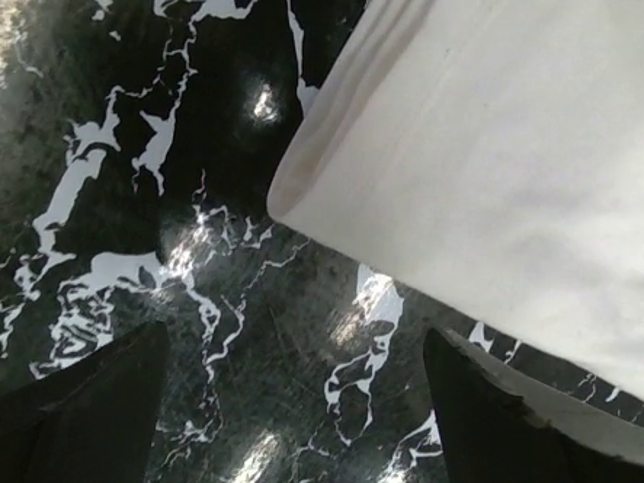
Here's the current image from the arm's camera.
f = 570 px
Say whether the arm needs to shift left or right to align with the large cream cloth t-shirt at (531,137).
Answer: right
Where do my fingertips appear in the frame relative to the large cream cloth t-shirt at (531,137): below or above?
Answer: below
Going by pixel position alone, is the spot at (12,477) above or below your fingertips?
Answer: below
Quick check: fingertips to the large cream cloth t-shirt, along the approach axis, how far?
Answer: 6.0 cm
